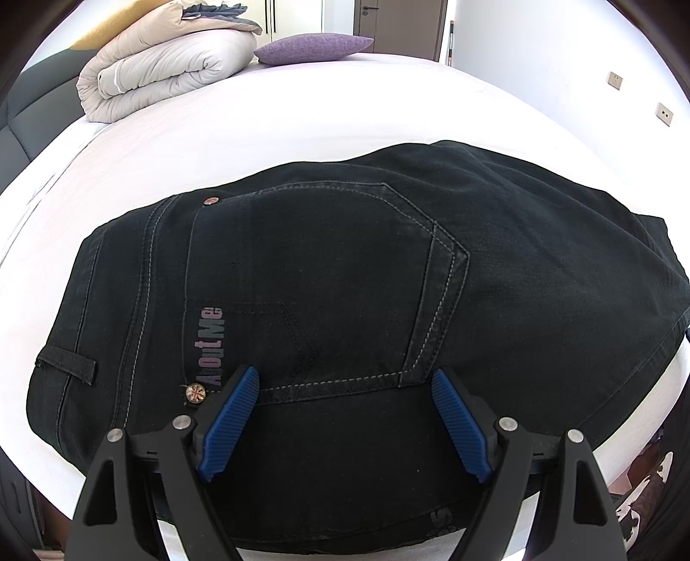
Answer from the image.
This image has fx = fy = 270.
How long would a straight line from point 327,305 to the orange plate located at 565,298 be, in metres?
I can't spot any orange plate.
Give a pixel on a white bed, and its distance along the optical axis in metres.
302,125, 0.275 m
